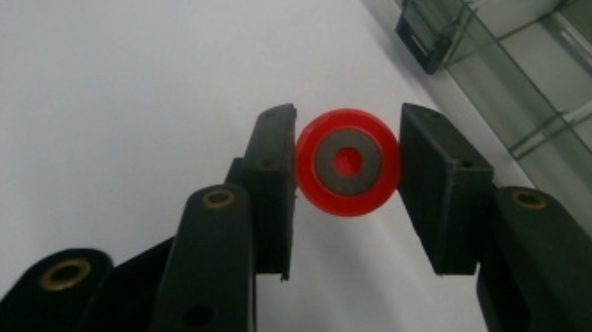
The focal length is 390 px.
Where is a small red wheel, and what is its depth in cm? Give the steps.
Position in the image: (347, 148)
Edges: (347, 109), (347, 215)
Size in the image = 215 - 109 = 106 px
Physical size ≈ 2.4 cm
Depth = focal length · physical size / size in the image = 390 · 2.4 / 106 = 8.8 cm
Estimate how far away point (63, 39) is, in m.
0.190
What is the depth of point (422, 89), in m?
0.169
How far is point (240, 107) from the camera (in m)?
0.171
